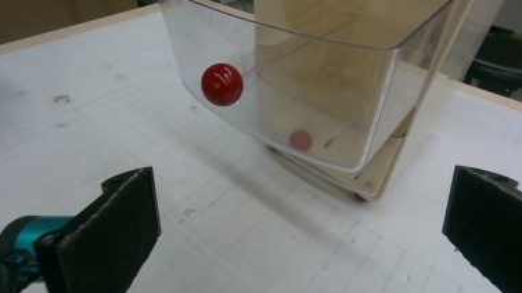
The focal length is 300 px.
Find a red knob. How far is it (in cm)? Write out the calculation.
Location: (222, 84)
Edges: (201, 84), (243, 84)
Size in pixels = 243 − 201 = 42 px
Actual size ≈ 1.7 cm
Depth = focal length × actual size ÷ size in pixels = 300 × 1.7 ÷ 42 = 12.1 cm
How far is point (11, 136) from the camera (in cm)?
29.9
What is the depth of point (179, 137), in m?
0.299
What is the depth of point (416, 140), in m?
0.221
